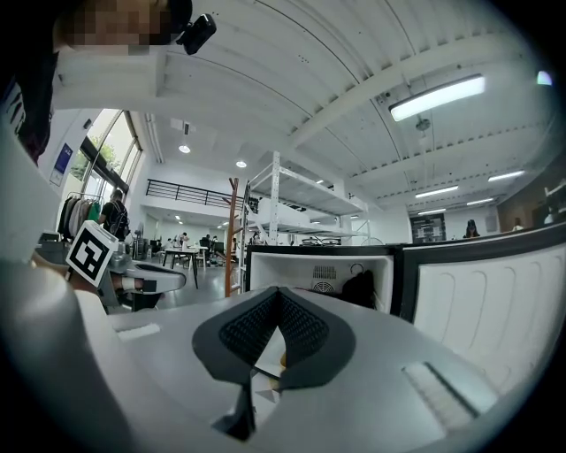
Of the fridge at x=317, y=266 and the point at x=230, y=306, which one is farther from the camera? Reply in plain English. The fridge at x=317, y=266 is the more distant one.
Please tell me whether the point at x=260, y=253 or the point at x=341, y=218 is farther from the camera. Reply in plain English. The point at x=341, y=218 is further.
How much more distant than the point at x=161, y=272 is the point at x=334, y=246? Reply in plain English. The point at x=334, y=246 is 12.5 centimeters farther back.
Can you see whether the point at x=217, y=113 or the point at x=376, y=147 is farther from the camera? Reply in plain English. Looks like the point at x=376, y=147.
